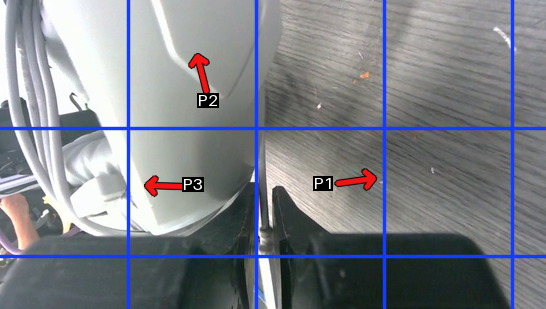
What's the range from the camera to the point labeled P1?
roughly 13.5 cm
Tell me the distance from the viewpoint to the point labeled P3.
roughly 7.7 cm
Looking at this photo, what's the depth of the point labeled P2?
roughly 6.4 cm
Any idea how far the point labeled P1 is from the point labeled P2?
roughly 10.4 cm
